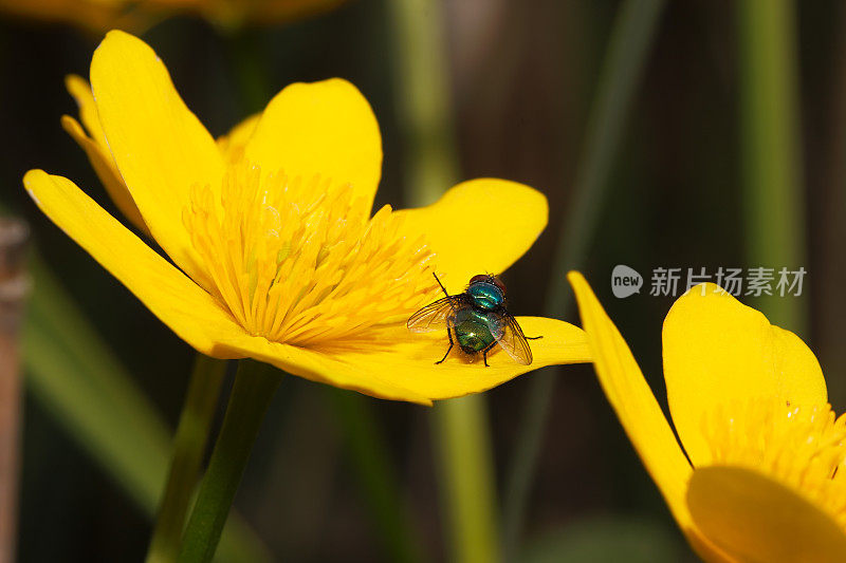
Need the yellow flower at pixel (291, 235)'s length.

0.043 m.

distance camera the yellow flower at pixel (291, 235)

0.118 m.

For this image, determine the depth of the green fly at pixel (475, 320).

0.122 m.

